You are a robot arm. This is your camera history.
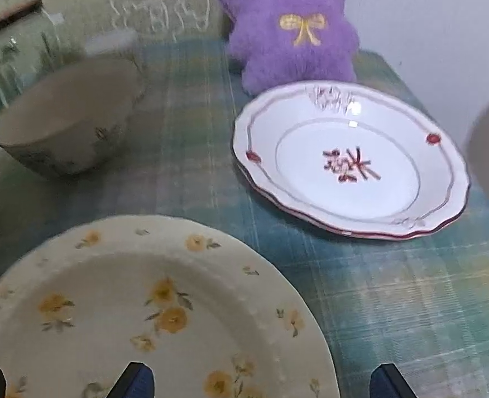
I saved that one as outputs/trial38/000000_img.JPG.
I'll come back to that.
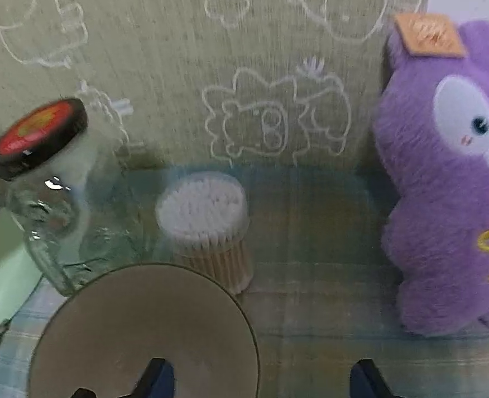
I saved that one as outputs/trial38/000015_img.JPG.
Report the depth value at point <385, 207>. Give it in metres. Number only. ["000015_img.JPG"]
0.285
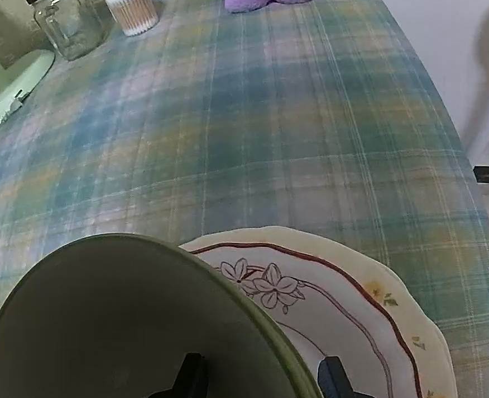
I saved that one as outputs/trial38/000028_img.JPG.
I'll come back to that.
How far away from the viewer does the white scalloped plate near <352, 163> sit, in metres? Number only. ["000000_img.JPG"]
0.260
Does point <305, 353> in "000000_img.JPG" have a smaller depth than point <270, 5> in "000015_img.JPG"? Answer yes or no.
yes
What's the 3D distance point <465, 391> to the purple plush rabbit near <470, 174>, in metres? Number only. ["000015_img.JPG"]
0.138
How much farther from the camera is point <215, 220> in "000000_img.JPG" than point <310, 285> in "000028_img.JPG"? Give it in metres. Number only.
0.073
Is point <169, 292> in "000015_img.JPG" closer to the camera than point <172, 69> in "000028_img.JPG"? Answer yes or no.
yes
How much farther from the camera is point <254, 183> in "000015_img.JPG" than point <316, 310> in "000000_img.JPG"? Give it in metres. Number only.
0.142
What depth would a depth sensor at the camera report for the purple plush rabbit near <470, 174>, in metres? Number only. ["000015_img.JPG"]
0.162
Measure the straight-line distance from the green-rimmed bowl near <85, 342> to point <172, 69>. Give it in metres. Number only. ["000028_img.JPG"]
0.322
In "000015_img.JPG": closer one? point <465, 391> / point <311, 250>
point <465, 391>
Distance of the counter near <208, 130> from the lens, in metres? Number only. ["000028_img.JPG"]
0.294
